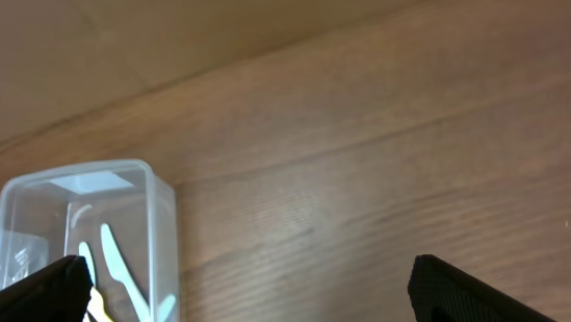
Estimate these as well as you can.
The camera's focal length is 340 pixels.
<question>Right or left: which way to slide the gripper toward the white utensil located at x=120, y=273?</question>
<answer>left</answer>
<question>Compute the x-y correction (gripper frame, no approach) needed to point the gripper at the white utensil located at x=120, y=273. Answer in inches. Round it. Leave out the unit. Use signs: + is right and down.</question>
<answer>-6, 10</answer>
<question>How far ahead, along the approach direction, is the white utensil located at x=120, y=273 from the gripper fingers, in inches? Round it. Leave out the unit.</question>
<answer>10</answer>
